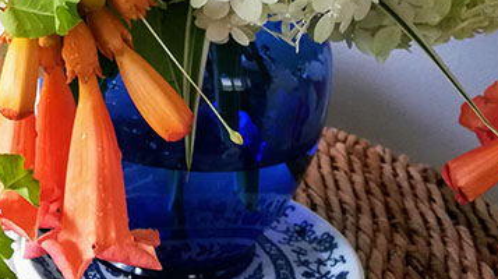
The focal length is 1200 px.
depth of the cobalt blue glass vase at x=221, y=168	56.4 cm
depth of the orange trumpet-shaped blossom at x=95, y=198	46.1 cm
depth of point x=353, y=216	73.9 cm
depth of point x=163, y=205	57.7 cm
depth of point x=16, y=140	47.0 cm
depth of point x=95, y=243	46.5 cm
